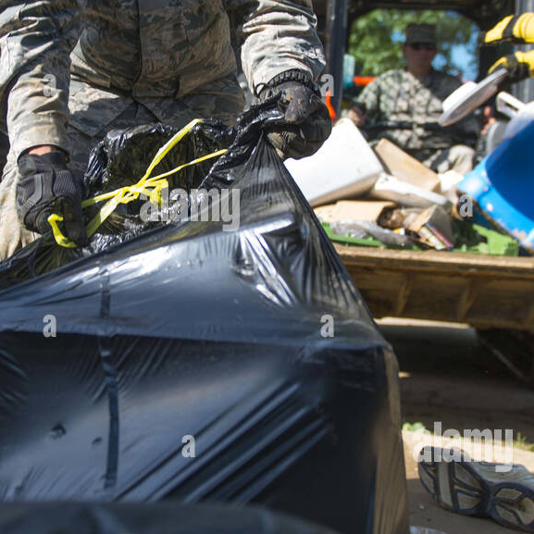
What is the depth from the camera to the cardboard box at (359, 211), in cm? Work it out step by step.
Edges: (315, 208), (395, 207)
Actual span across the view ≈ 35.6 cm
Span in the image = sqrt((395 - 315)^2 + (208 - 207)^2) = 80 px
Focal length ≈ 990 px
Depth = focal length * actual span / span in the image = 990 * 35.6 / 80 = 440.6 cm
